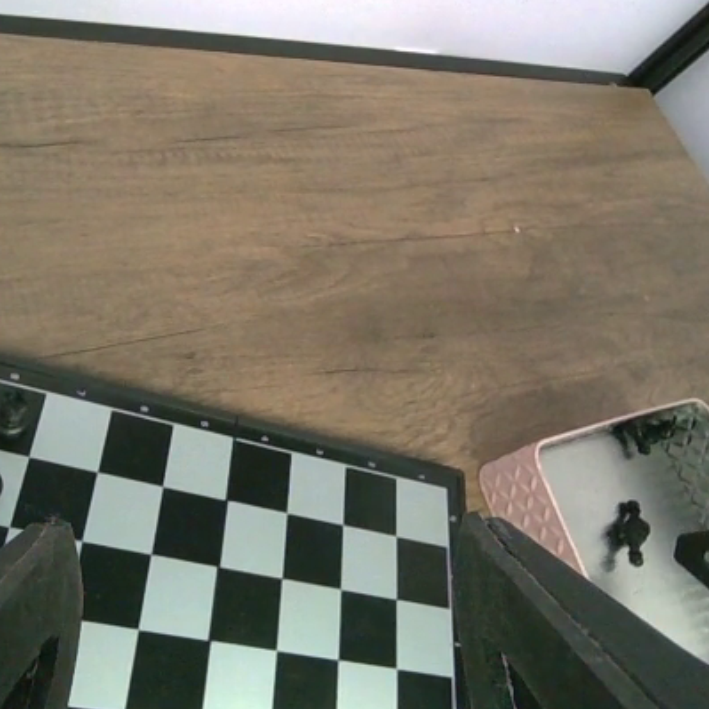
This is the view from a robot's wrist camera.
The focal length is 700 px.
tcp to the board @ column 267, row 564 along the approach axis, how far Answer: 17.9 cm
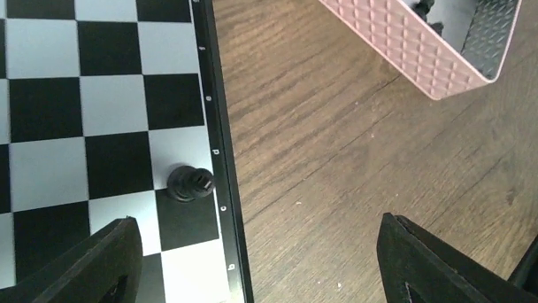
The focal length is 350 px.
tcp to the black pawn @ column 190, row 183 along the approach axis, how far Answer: 5.8 cm
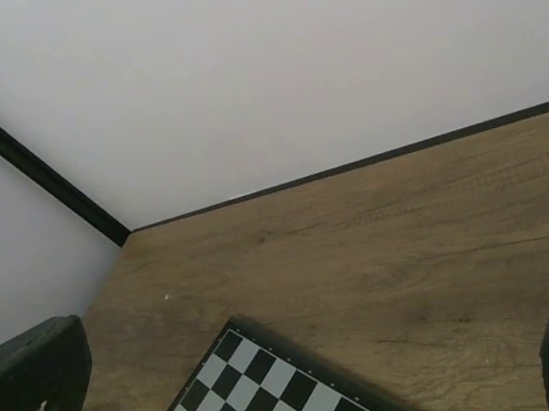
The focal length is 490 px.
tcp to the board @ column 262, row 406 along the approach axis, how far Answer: 26.2 cm
